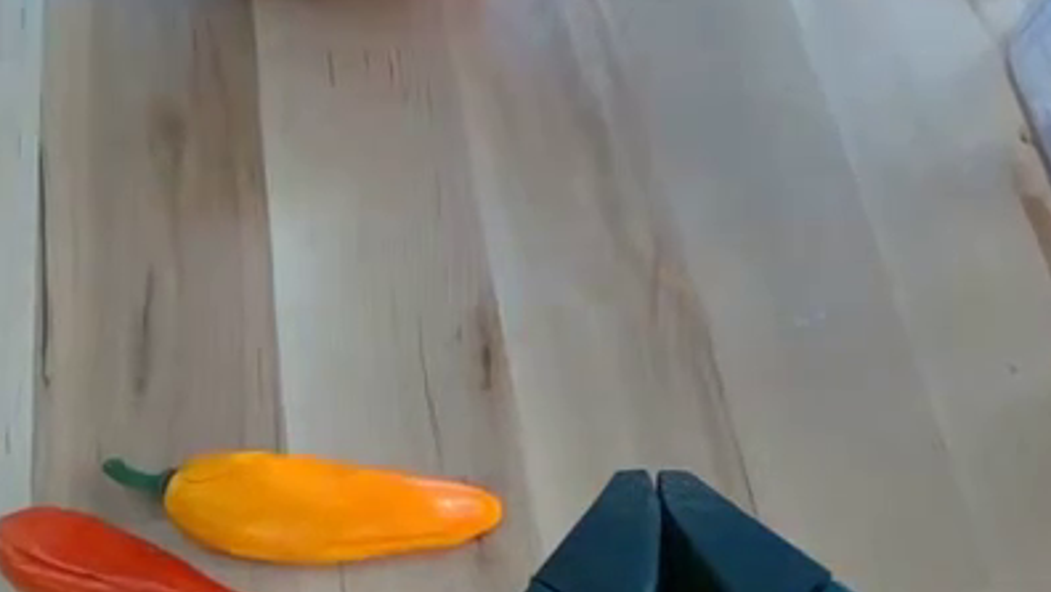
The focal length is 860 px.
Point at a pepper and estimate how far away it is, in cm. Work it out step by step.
Position in the image: (290, 508)
Edges: (163, 500), (497, 521)
Size in pixels = √((497 − 163)² + (521 − 500)²) = 335 px
Real size ≈ 5.8 cm
Depth = focal length × real size ÷ size in pixels = 860 × 5.8 ÷ 335 = 14.9 cm
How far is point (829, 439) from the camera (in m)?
0.183
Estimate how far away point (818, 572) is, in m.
0.076
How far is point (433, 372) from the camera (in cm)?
17.2
